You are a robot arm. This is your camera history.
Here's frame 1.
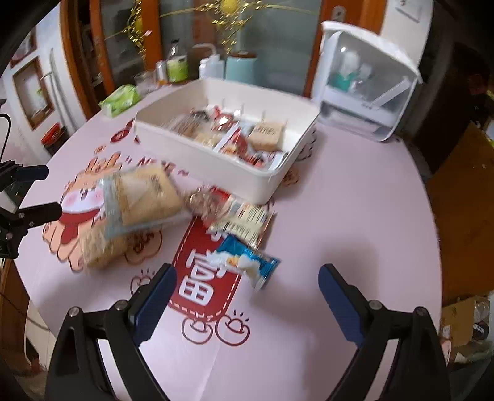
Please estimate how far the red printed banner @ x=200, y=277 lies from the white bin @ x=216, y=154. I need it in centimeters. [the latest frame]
15.7 centimetres

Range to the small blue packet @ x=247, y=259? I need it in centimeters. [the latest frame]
21.6 centimetres

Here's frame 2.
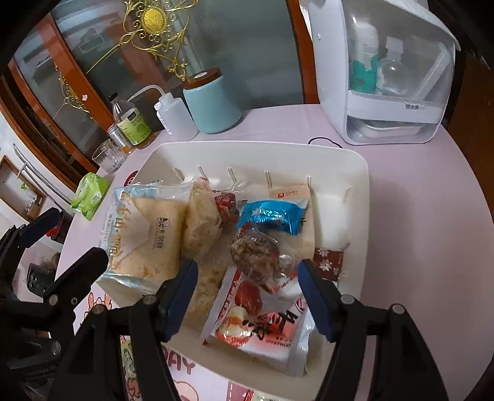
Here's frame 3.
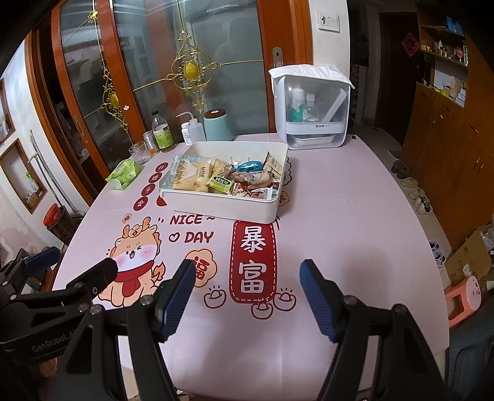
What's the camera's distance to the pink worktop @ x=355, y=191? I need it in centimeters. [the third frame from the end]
31.9 centimetres

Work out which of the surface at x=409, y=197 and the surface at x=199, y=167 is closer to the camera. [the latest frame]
The surface at x=199, y=167

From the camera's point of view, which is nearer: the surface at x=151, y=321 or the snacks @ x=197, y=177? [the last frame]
The surface at x=151, y=321

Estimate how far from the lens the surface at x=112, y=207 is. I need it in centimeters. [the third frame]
54.7 centimetres

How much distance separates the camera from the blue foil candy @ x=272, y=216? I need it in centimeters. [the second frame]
21.1 centimetres

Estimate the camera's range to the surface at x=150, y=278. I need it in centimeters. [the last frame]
35.9 centimetres

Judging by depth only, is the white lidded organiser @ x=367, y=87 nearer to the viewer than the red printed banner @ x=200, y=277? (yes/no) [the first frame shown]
No

